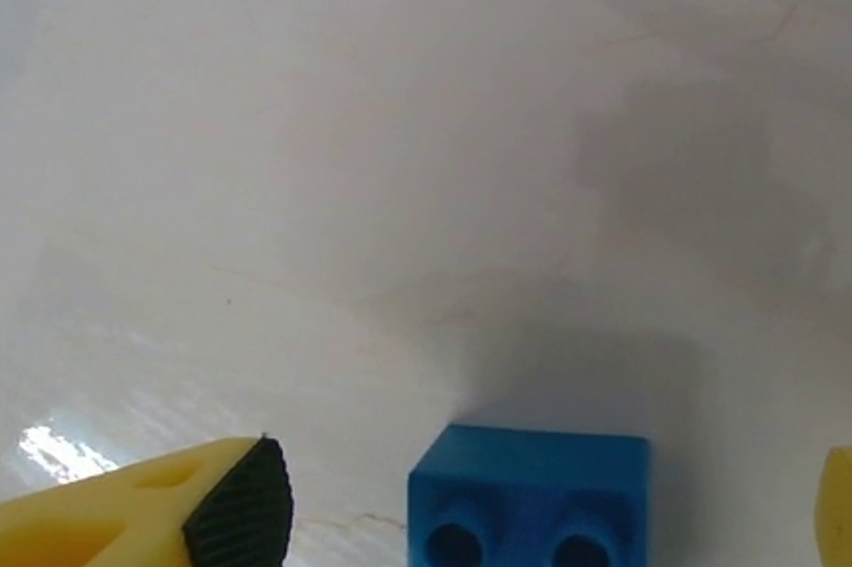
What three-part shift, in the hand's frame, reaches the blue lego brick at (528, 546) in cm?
left by 0.3, down by 1.1, back by 0.1
